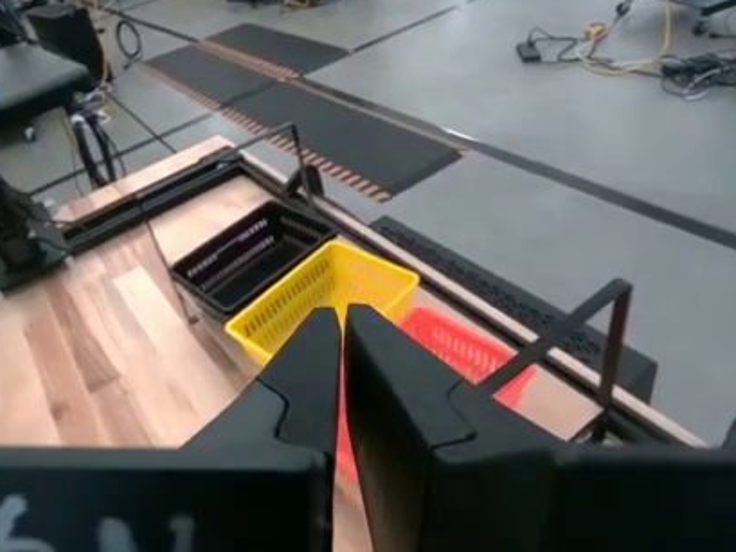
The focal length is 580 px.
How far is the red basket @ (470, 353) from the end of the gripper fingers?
15.3 inches
